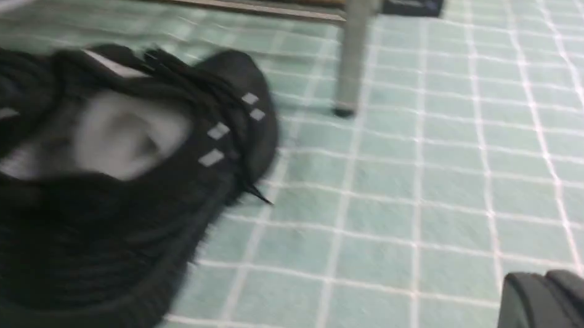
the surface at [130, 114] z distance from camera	30.7 cm.
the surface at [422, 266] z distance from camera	32.6 cm.
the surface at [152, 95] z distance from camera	27.8 cm.
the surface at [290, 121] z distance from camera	45.3 cm.
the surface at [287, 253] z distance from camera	33.2 cm.
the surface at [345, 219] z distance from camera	35.8 cm.
